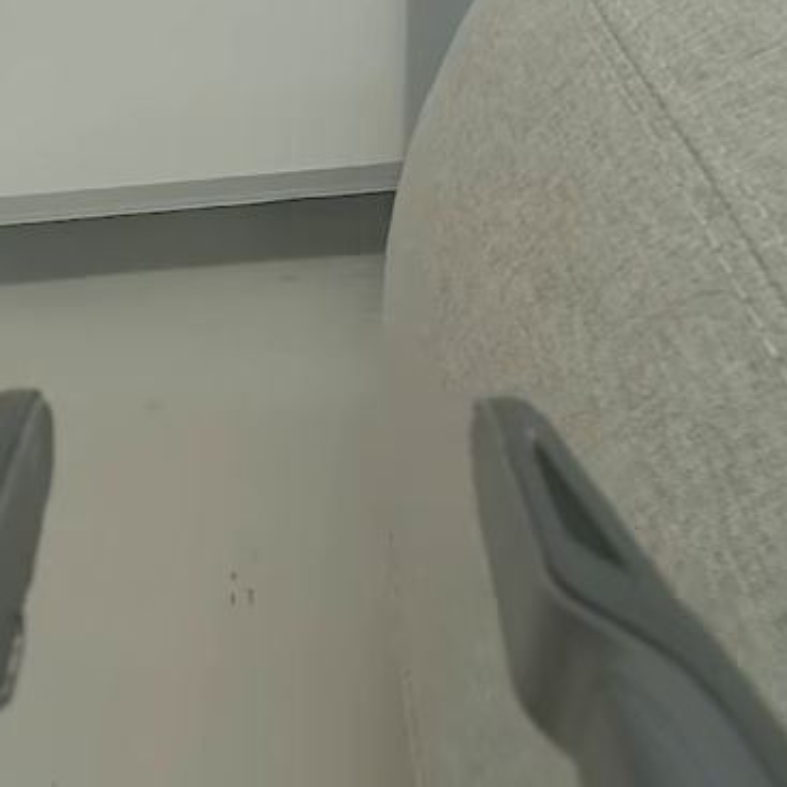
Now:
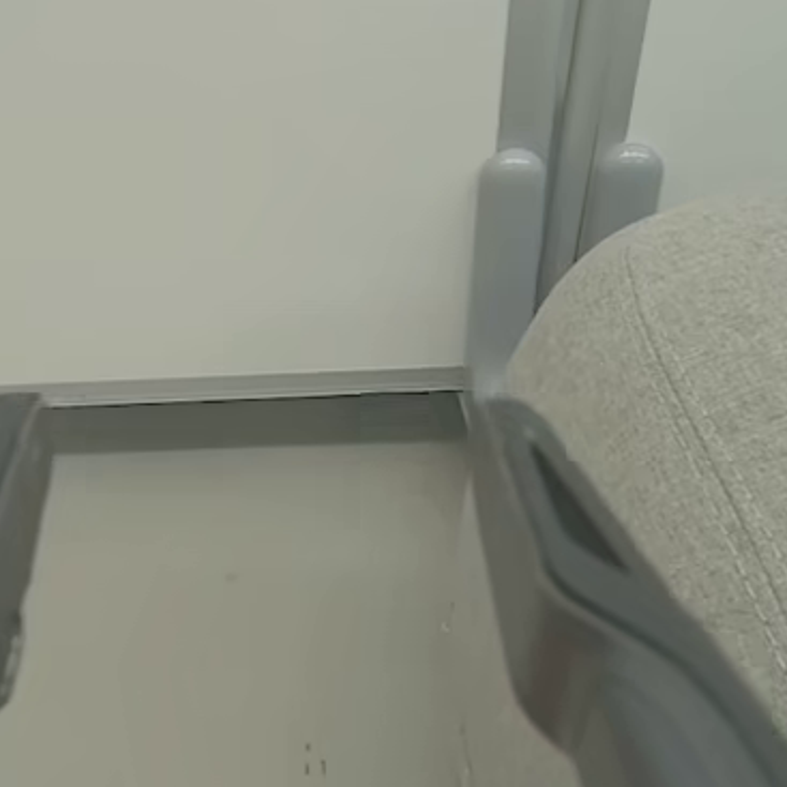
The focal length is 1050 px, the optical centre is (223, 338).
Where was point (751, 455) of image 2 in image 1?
[727, 106]
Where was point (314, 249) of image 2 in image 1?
[225, 29]
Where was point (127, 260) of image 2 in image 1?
[12, 51]
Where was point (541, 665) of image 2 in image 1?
on the gripper
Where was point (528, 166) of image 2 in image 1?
out of view
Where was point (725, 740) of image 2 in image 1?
on the gripper
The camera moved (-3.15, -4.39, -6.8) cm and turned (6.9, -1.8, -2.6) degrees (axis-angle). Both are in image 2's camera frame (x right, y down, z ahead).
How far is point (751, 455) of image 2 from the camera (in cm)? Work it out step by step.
In image 1: (727, 106)
Lens distortion: small
With the camera's turn undone = (727, 106) rotated by (-6.9, 1.8, 2.6) degrees = (766, 257)
Disparity in y = 257 − 455 = -198 px
Pixels from centre = 257 − 338 = -81 px
Depth = (focal length × move down − pixels from centre × move ahead) ÷ disparity = (1050 × (-4.39) − (-81) × (-6.8)) ÷ (-198) = (-4609.5 − 550.8) ÷ (-198) = -5160.3 ÷ (-198) = 26.1 cm
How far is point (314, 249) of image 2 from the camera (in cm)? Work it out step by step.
In image 1: (225, 29)
Lens distortion: small
With the camera's turn undone = (225, 29) rotated by (-6.9, 1.8, 2.6) degrees = (268, 163)
Disparity in y = 163 − 249 = -86 px
Pixels from centre = 163 − 338 = -175 px
Depth = (focal length × move down − pixels from centre × move ahead) ÷ disparity = (1050 × (-4.39) − (-175) × (-6.8)) ÷ (-86) = (-4609.5 − 1190) ÷ (-86) = -5799.5 ÷ (-86) = 67.4 cm
